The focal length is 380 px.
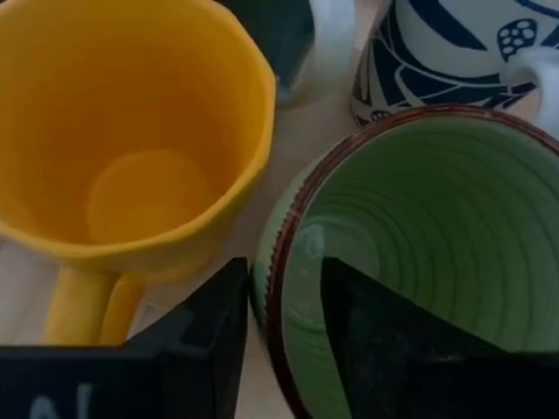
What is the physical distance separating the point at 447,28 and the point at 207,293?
133 mm

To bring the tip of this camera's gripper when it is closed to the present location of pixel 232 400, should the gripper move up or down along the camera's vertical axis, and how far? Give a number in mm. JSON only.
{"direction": "down", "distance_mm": 20}

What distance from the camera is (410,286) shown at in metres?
0.147

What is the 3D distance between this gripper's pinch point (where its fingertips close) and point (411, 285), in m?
0.060

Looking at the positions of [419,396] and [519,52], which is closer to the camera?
[419,396]

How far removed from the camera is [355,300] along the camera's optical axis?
8.0 centimetres

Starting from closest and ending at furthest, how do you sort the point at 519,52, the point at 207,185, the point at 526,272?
1. the point at 526,272
2. the point at 519,52
3. the point at 207,185

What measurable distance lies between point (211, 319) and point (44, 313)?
18.1cm

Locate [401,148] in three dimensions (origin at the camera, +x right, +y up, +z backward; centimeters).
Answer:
(3.4, 1.7, -10.9)

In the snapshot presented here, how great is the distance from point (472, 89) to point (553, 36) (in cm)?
3.1

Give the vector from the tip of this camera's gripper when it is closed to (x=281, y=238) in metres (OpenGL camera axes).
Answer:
(-0.003, 0.014, 0.029)

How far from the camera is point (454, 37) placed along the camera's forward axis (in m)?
0.145

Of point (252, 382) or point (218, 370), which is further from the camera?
point (252, 382)

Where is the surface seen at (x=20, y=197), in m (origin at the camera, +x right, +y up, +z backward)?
(-0.084, 0.004, -0.116)

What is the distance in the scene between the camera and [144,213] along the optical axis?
17.9 cm

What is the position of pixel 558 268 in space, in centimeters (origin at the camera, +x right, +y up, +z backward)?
(7.8, -1.7, -11.0)

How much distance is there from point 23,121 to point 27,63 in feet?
0.062

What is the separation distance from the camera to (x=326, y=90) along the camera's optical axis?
5.81 inches

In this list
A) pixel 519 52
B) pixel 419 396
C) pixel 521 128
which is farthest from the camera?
pixel 519 52

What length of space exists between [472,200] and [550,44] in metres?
0.065

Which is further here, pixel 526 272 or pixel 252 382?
pixel 252 382

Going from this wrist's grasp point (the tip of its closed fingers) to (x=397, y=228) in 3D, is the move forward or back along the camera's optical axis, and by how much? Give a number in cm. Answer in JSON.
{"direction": "forward", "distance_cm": 3.6}

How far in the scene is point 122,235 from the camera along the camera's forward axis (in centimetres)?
17.5

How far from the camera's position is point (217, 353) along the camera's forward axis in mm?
62

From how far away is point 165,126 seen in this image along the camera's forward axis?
0.173 metres

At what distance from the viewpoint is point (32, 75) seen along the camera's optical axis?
0.117 meters

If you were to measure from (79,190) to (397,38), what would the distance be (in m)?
0.156
